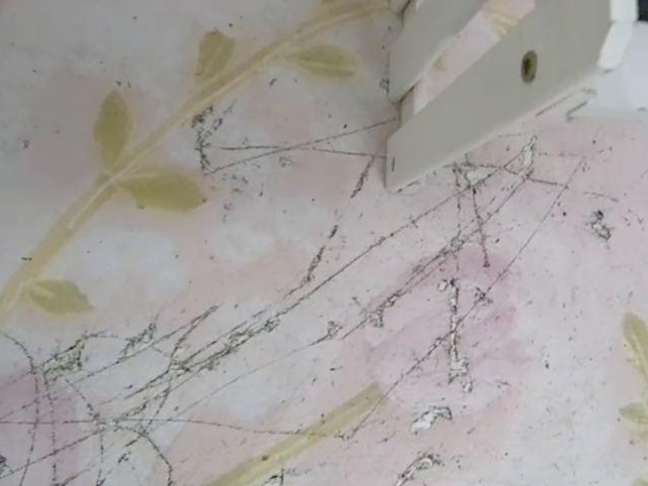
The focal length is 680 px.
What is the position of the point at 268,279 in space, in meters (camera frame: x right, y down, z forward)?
(-0.018, 0.013, 0.273)

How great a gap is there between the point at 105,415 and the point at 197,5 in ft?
0.483

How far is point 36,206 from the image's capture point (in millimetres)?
266

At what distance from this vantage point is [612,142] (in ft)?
0.967

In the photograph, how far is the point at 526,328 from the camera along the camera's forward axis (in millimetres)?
285

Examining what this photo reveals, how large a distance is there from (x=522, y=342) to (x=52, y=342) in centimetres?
17.9

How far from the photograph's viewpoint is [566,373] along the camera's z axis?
0.285 meters

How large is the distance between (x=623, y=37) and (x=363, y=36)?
181 mm

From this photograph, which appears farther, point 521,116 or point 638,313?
point 638,313

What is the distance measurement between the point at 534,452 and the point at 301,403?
101mm

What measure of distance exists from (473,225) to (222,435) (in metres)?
0.125

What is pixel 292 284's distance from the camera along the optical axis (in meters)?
0.274

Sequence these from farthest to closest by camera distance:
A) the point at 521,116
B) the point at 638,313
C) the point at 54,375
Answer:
the point at 638,313 → the point at 54,375 → the point at 521,116

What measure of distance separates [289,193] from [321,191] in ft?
0.042

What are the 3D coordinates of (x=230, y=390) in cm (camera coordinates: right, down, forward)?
(-3.2, 5.1, 26.9)

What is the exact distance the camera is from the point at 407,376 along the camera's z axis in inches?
10.90

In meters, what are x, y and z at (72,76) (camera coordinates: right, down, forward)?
(-0.088, -0.058, 0.270)

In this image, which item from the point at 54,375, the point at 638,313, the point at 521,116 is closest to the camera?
the point at 521,116

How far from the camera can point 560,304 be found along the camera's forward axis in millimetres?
287

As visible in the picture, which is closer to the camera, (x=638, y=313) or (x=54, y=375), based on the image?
(x=54, y=375)

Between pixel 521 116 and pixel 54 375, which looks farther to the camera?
pixel 54 375

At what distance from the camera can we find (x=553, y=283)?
287mm

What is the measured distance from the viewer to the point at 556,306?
28.7cm
